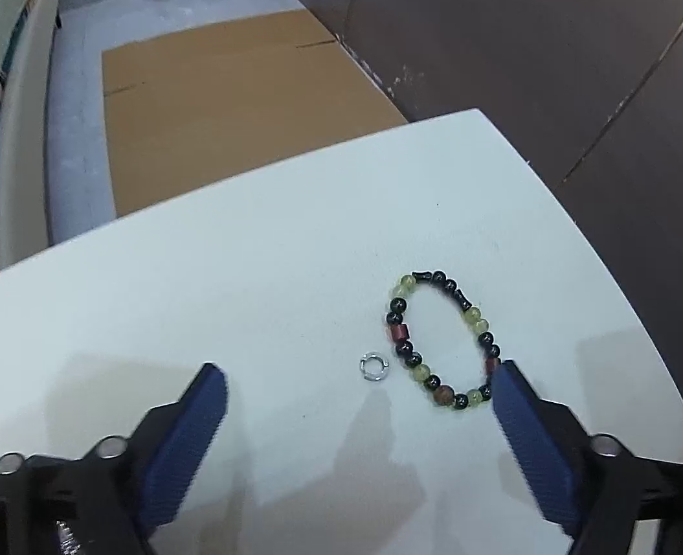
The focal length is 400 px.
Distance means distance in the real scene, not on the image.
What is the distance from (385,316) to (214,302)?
3.28 inches

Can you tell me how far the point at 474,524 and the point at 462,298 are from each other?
11.6 centimetres

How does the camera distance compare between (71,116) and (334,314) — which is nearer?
(334,314)

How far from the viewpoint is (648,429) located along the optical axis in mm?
182

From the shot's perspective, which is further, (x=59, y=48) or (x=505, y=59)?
(x=59, y=48)

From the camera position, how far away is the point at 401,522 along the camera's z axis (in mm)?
152

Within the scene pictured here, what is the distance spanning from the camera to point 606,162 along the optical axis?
0.505 m

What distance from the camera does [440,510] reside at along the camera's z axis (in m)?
0.156

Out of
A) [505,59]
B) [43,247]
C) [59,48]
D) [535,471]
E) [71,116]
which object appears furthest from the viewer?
[59,48]

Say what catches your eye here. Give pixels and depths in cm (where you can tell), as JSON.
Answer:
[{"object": "small silver ring", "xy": [373, 366]}, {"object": "dark wall", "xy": [551, 9], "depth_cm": 46.1}, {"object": "white table", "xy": [260, 268], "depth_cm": 19.5}]

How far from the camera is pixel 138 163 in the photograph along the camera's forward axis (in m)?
0.745

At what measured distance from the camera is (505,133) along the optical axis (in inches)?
26.40

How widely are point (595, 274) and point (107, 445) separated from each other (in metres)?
0.270

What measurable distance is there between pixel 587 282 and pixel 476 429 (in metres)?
0.125

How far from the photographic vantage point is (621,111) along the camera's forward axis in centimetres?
44.5

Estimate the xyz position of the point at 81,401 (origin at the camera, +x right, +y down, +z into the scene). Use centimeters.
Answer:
(-12.0, 5.8, 15.0)

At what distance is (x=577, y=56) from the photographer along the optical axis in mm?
466

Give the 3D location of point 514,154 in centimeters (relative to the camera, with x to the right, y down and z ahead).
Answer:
(12.6, -8.9, 26.2)
